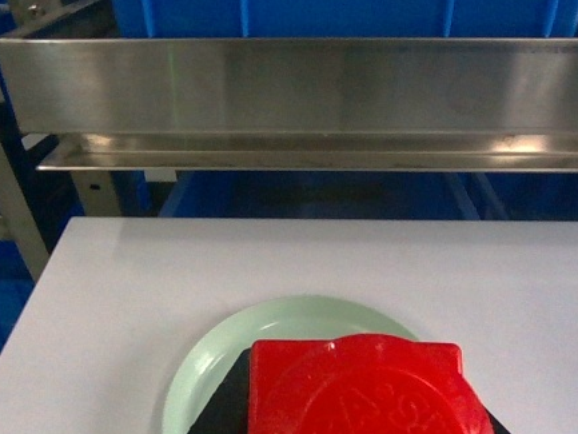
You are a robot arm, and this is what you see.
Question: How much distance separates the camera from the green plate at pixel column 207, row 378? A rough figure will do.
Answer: About 14 in from the camera.

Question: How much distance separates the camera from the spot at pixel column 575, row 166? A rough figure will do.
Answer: About 17 in from the camera.

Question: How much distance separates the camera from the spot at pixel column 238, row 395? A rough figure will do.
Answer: About 3 in from the camera.

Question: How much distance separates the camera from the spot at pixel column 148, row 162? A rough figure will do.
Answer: About 17 in from the camera.

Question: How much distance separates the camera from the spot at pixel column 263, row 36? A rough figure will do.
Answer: About 15 in from the camera.

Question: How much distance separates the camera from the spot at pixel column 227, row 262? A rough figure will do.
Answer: About 18 in from the camera.

